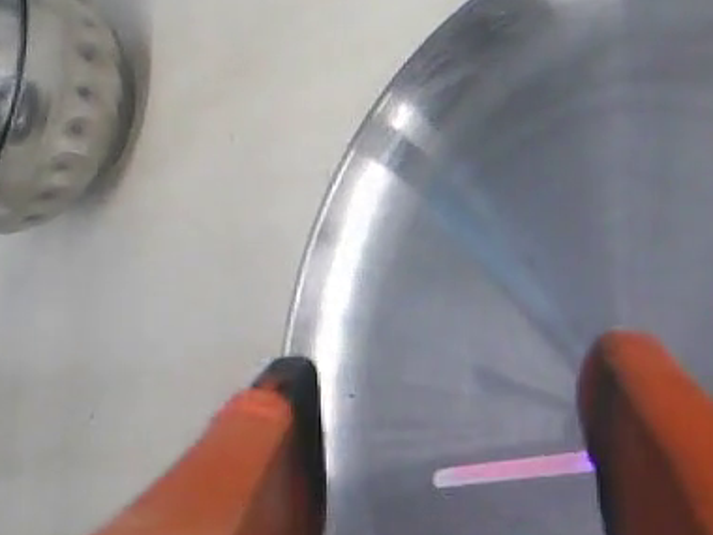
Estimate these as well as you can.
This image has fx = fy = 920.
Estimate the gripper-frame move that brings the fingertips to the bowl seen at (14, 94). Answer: 18.2 cm left, 3.4 cm down, 27.9 cm forward
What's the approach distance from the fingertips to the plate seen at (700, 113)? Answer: 12.3 cm
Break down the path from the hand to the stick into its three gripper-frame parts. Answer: 1.7 cm right, 9.6 cm down, 11.2 cm forward
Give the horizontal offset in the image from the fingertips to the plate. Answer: 6.3 cm right
